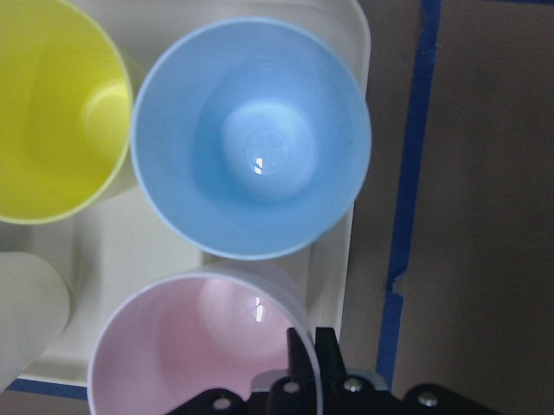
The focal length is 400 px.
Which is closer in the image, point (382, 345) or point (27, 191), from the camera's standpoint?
point (27, 191)

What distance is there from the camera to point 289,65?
0.502ft

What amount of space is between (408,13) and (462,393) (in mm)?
207

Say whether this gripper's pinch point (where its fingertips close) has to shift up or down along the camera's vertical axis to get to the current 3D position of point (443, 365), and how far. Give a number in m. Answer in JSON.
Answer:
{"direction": "down", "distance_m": 0.029}

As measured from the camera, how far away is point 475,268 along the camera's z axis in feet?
0.70

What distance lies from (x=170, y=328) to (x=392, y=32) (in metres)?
0.18

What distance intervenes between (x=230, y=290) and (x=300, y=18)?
14.4 cm

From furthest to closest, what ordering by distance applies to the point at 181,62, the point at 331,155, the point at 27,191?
1. the point at 331,155
2. the point at 27,191
3. the point at 181,62

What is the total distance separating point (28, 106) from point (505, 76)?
8.96 inches

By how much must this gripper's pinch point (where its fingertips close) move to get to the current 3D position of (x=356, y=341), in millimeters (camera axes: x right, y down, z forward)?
(30, 17, 63)

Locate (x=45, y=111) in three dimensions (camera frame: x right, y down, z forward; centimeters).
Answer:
(-10.9, -4.6, 18.6)

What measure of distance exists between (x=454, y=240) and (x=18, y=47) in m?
0.22

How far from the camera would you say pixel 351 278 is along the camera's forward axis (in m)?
0.22

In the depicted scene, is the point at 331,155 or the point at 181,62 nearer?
the point at 181,62

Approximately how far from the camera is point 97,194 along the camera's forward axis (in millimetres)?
135

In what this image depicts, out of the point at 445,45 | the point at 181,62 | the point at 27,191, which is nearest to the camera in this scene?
the point at 181,62

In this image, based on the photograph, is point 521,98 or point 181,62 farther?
point 521,98

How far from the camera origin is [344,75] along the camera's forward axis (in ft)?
0.42

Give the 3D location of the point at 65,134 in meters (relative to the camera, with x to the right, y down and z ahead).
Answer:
(-0.107, -0.037, 0.200)

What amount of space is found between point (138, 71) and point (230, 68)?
0.04 metres

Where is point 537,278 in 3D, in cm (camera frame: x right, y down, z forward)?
(13.7, 3.7, 21.4)

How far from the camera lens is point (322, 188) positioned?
0.17 m

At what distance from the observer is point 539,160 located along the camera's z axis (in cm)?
20.7

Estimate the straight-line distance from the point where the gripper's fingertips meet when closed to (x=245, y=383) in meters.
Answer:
0.06

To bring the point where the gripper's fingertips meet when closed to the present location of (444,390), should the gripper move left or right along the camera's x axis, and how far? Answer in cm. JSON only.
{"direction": "right", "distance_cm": 3.2}

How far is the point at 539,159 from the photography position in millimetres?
207

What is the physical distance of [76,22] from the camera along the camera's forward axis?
5.72 inches
